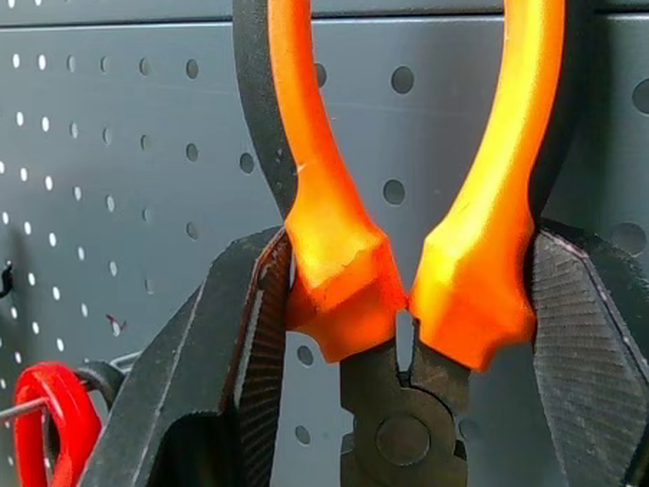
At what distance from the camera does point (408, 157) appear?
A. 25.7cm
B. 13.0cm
B. 13.0cm
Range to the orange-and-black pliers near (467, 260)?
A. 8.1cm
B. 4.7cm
A. 8.1cm
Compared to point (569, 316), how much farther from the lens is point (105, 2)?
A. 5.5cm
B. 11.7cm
B. 11.7cm
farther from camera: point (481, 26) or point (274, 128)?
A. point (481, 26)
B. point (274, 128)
A. point (481, 26)
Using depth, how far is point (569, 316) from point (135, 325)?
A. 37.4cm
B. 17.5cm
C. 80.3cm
B. 17.5cm
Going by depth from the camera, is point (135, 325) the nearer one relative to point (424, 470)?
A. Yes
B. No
B. No
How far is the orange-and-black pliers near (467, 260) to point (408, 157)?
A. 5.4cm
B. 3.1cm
A. 5.4cm
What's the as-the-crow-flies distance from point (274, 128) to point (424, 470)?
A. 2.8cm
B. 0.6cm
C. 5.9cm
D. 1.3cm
C. 5.9cm
